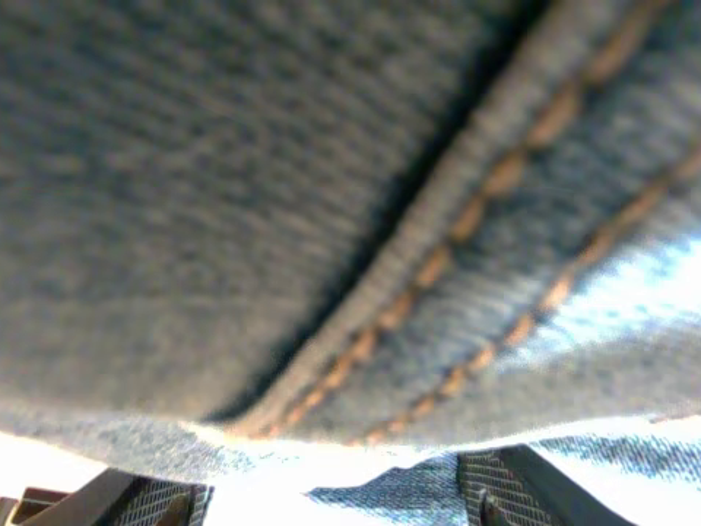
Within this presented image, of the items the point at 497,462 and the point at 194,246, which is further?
the point at 497,462

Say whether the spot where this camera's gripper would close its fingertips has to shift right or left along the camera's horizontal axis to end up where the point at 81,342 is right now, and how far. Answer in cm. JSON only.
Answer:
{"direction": "left", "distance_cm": 2.7}

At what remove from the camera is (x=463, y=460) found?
3.61 inches

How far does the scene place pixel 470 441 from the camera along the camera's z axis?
0.220 feet

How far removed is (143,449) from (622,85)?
70mm

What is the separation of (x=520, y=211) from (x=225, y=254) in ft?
0.103

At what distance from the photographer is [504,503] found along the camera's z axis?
7.4 cm

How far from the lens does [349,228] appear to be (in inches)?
2.01

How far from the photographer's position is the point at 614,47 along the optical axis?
42mm

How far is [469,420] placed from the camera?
0.065 m

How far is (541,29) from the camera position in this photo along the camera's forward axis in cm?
4.2

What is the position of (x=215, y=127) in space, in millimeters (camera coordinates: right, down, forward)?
(-13, -13, 44)

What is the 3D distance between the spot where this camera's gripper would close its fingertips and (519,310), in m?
0.054

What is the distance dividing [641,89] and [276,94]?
3.4 cm

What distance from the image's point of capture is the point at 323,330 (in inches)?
2.23

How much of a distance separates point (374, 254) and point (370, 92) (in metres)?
0.017

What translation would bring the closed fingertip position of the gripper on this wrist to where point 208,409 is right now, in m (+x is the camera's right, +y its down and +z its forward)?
(-0.016, -0.015, -0.034)

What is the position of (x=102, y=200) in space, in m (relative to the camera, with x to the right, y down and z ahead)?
(-0.024, -0.006, 0.046)

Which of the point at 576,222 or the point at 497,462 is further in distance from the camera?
the point at 497,462

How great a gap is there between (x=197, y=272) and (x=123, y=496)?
34 millimetres

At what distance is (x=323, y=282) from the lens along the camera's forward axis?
5.4 centimetres

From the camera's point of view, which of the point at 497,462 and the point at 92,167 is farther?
the point at 497,462

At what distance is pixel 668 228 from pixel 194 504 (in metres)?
0.085

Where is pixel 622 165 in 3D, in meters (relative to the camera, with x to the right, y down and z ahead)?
(0.027, -0.010, 0.048)
